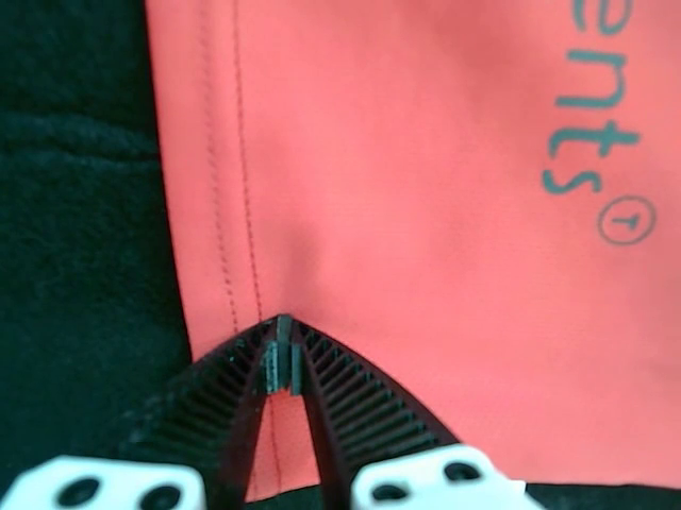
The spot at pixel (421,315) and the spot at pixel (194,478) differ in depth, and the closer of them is the spot at pixel (194,478).
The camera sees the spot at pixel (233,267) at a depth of 12.8 cm.
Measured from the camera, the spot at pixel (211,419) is 9.0 cm away.
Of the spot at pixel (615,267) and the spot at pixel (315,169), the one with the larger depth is the spot at pixel (615,267).
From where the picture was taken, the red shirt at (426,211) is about 13.1 cm away.
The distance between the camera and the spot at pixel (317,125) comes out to 12.1 cm.
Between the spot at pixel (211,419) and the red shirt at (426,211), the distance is 7.6 cm.
